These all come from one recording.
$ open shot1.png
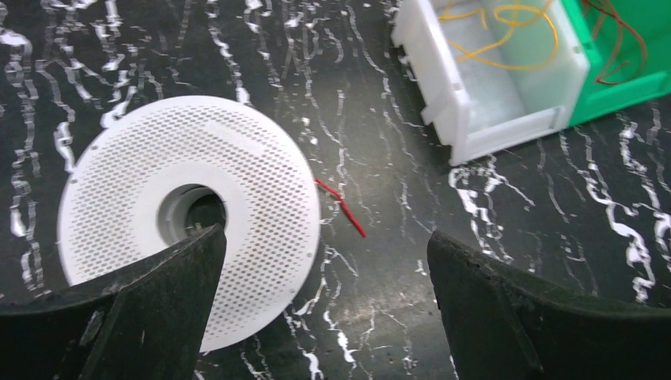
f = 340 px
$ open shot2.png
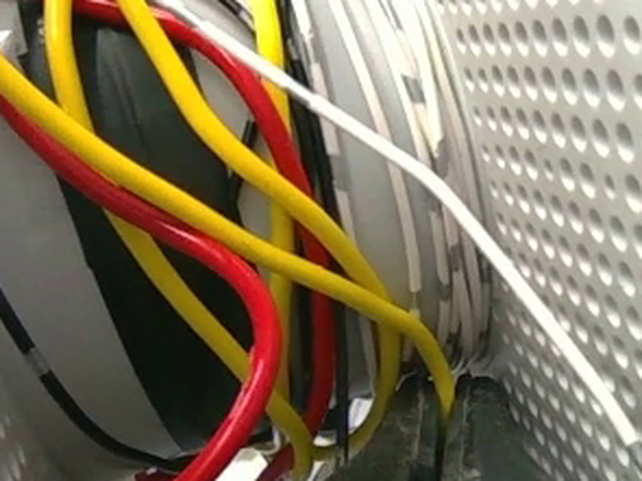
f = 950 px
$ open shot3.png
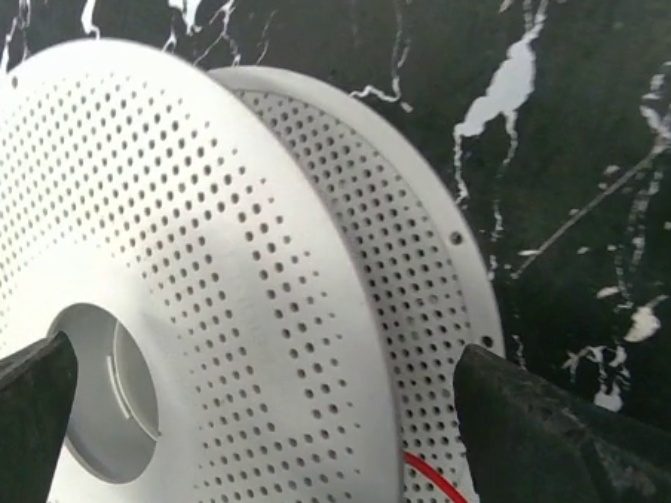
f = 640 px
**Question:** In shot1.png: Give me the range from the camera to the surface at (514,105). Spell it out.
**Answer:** thirty-six centimetres

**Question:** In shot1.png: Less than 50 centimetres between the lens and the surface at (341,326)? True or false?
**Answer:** true

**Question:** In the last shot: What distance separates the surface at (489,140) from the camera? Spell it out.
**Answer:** eighteen centimetres

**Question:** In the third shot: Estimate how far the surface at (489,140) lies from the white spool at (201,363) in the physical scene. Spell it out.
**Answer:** ten centimetres

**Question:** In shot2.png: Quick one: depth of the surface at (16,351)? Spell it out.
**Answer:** fifteen centimetres

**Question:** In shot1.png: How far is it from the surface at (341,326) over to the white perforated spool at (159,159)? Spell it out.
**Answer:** twenty-two centimetres

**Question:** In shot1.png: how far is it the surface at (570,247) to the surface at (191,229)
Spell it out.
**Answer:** thirty-eight centimetres

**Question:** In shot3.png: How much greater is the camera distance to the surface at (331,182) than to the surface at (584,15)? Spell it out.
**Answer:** three centimetres

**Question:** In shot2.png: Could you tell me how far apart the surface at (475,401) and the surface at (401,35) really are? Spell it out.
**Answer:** five centimetres

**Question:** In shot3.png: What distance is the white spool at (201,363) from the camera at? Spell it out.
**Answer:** fifteen centimetres

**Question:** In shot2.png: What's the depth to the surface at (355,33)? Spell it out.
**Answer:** fourteen centimetres

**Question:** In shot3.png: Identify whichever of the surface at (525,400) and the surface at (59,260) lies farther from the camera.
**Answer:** the surface at (59,260)

